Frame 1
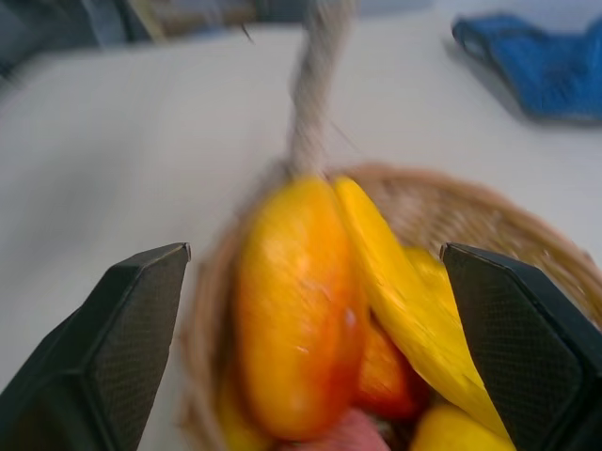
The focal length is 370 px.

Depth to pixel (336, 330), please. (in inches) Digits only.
5.3
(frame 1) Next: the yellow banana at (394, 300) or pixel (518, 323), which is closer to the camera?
pixel (518, 323)
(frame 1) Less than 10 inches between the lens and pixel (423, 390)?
yes
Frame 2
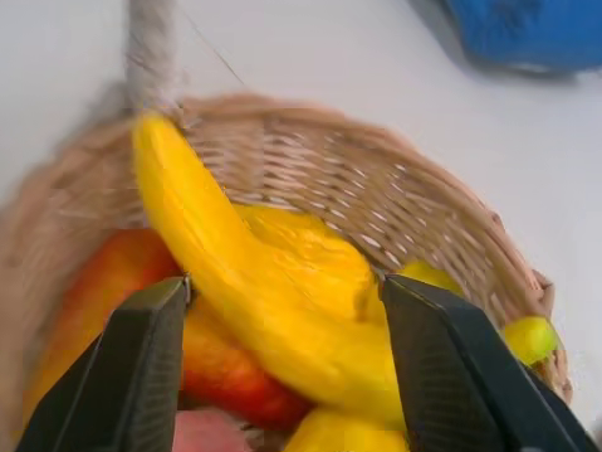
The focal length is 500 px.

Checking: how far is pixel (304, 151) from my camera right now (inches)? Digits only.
9.5
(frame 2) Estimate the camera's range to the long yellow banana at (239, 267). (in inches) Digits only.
6.8
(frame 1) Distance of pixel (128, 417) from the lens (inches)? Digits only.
2.5
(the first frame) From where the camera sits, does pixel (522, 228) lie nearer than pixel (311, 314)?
no
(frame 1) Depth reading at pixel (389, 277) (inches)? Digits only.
6.2
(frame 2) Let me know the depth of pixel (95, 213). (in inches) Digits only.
7.6
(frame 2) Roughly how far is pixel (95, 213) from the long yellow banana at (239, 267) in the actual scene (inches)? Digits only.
2.7
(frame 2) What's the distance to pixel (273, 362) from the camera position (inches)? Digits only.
6.8
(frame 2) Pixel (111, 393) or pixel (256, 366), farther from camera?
pixel (256, 366)
